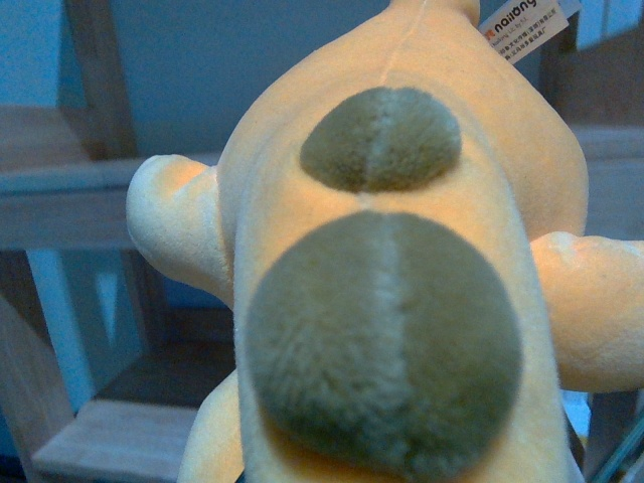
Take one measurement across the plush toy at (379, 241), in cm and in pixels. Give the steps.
True span ≈ 13.9 cm
Opposite edges: (135, 241), (619, 241)
Span in pixels = 619 − 135 = 484 px
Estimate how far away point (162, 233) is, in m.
0.122
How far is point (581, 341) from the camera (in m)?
0.092
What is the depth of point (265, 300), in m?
0.063
